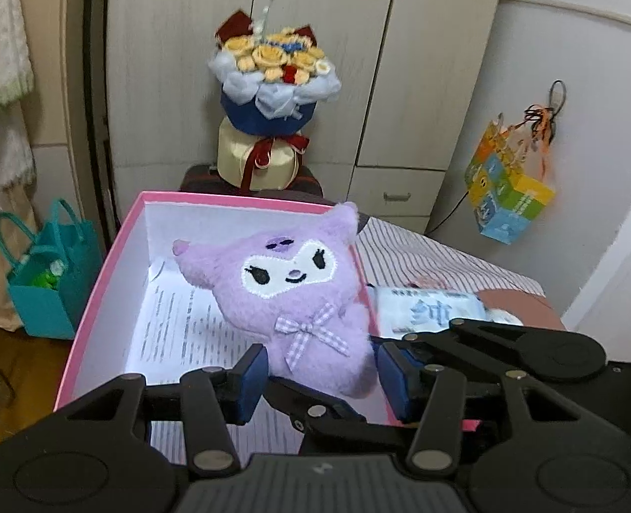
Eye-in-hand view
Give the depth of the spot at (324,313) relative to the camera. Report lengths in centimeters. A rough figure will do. The camera is 16 centimeters from the spot at (324,313).
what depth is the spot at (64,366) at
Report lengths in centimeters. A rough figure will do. About 93 centimeters.
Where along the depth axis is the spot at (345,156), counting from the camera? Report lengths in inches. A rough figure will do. I'd estimate 42 inches.
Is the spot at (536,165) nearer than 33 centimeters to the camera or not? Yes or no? No
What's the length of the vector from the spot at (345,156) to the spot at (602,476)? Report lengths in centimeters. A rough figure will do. approx 108 centimeters
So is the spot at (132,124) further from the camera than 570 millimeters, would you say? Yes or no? Yes
